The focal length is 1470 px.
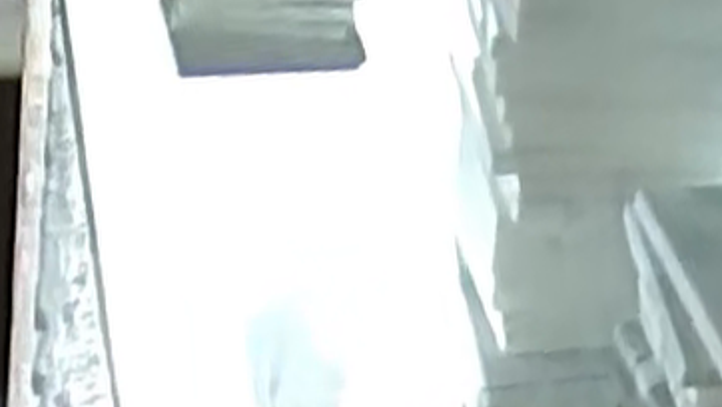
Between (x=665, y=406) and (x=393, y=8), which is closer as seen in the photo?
(x=665, y=406)

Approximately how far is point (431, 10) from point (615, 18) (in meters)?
0.473

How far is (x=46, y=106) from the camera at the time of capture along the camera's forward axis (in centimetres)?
78.9

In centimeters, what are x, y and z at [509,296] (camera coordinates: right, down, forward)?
(6.2, 3.9, 61.4)

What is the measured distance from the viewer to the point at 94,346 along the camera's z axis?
64.5cm

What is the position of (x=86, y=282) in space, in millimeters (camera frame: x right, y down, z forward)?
(-123, 35, 674)

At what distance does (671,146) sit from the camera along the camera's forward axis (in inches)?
21.63

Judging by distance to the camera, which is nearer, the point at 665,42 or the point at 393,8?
the point at 665,42

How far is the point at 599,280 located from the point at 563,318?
0.032 m

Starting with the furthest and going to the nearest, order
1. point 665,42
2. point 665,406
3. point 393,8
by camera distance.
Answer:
1. point 393,8
2. point 665,406
3. point 665,42

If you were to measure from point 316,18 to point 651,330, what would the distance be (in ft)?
0.999

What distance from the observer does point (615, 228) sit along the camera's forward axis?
1.859 feet

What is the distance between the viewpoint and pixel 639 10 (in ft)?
1.503

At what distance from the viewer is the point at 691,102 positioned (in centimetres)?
52.8

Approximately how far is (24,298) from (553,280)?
23.9 centimetres

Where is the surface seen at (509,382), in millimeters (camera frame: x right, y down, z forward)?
(61, 74, 603)

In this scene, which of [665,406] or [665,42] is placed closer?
[665,42]

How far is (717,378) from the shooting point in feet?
1.531

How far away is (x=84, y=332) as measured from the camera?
655 millimetres

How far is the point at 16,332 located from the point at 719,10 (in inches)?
13.48

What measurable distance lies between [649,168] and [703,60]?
0.066 meters

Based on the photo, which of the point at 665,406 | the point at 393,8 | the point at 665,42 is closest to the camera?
the point at 665,42

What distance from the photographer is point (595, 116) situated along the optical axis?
528 millimetres
